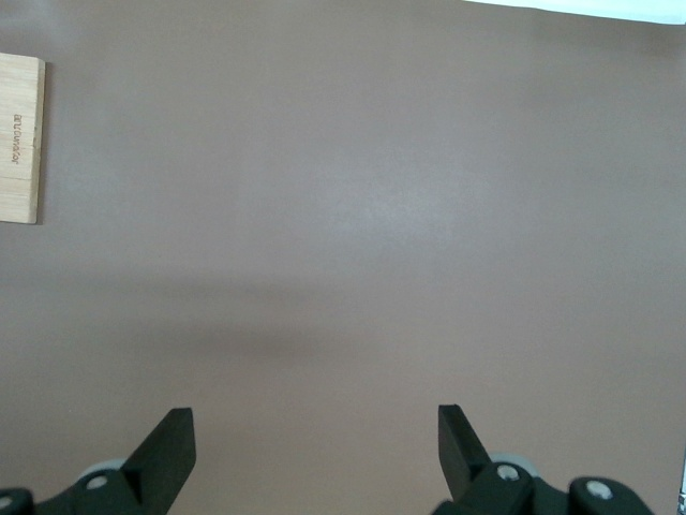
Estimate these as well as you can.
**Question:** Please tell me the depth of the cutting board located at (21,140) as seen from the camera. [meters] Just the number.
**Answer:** 0.596

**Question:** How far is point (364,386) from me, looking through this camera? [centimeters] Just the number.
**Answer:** 65.0

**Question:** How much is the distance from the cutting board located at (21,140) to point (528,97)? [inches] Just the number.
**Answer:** 29.7

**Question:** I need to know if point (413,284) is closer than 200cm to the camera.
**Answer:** yes

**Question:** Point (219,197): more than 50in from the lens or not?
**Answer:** no

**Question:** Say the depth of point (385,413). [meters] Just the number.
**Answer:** 0.653

